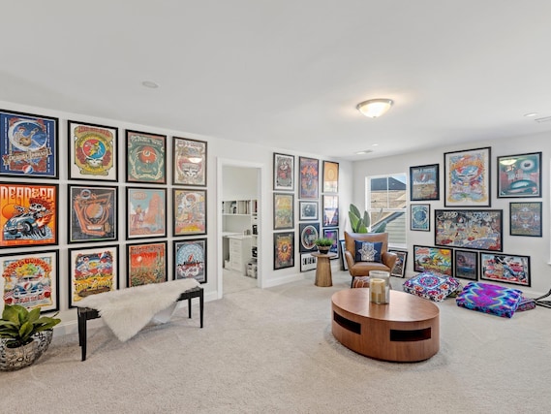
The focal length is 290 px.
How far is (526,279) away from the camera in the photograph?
444 cm

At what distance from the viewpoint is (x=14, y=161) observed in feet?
9.16

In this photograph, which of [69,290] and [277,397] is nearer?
[277,397]

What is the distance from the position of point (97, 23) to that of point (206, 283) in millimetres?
3387

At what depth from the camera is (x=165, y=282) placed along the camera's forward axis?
358 cm

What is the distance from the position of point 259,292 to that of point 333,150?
9.45 feet

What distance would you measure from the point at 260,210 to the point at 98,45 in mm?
3428

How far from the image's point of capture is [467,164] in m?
4.95

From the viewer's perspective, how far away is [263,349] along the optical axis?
2796 mm

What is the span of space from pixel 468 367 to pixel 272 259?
3.15 m

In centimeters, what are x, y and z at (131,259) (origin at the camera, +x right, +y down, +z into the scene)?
(-178, 64, 352)

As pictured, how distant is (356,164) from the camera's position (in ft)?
21.8

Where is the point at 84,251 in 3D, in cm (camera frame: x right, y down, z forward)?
(-215, 50, 319)

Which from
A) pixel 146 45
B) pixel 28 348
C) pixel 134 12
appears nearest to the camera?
pixel 134 12

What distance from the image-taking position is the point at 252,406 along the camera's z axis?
6.51 ft

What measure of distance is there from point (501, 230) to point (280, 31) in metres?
4.69

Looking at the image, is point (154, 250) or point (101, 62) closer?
point (101, 62)

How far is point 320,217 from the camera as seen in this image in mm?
5931

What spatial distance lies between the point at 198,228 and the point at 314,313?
6.41ft

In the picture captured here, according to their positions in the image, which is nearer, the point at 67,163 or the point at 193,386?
the point at 193,386

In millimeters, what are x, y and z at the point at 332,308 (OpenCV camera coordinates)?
(593, 1066, 3085)

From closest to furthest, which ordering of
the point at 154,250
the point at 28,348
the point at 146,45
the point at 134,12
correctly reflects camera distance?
the point at 134,12 → the point at 146,45 → the point at 28,348 → the point at 154,250

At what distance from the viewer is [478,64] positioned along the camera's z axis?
2.22 meters
